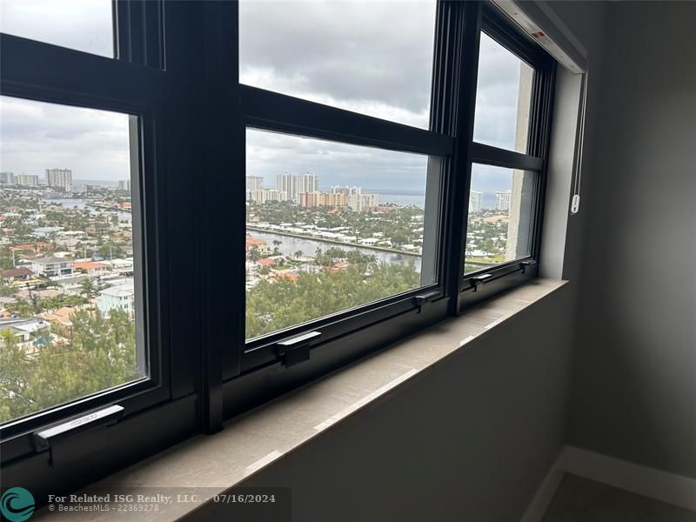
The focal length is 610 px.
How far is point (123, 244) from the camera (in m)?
1.442
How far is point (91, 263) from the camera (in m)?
1.392
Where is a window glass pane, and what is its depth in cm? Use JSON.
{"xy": [333, 228], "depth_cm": 202.1}
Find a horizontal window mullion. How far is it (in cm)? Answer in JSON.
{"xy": [337, 123], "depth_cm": 188.7}
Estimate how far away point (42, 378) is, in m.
1.324
